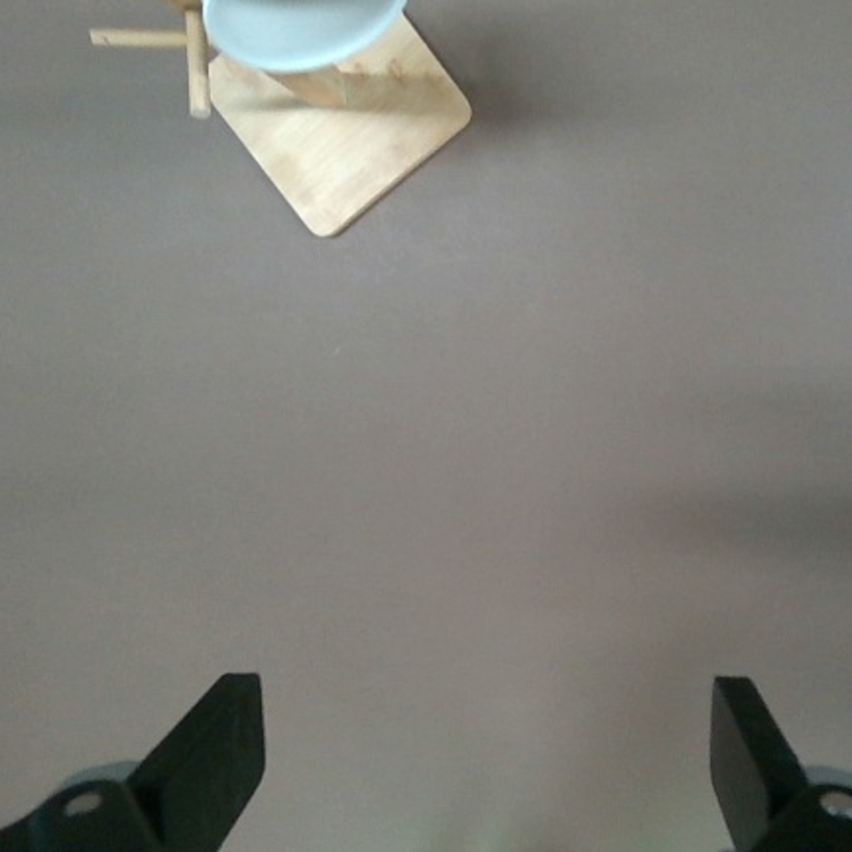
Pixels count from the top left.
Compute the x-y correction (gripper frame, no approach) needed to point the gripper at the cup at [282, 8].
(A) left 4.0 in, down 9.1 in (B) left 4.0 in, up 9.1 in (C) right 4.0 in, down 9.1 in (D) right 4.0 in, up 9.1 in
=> (B)
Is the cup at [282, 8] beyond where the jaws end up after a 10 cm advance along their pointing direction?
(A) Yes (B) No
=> (A)
